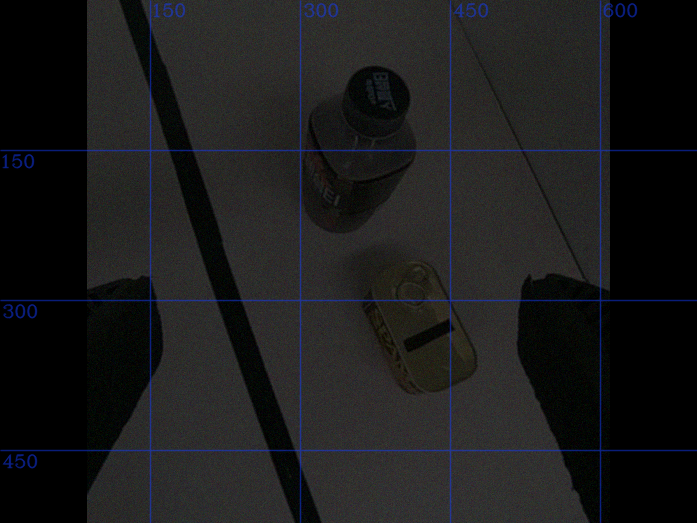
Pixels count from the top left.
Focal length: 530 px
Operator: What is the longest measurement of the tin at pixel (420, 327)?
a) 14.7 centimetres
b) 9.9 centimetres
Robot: b
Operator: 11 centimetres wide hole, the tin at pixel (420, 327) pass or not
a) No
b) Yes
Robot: b
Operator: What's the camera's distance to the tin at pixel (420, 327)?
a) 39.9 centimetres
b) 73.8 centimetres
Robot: a
